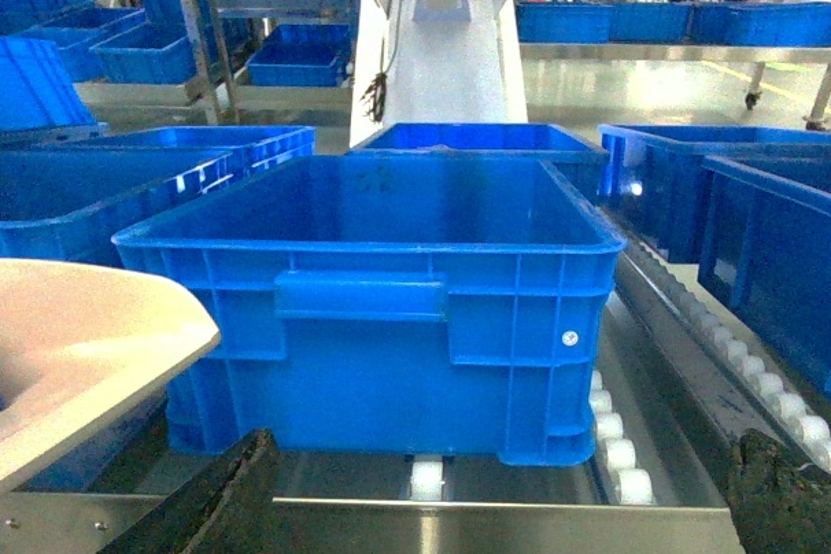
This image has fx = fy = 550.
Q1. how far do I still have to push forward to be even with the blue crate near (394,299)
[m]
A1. 0.211

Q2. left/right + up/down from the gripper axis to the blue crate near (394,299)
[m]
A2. left by 0.042, down by 0.078

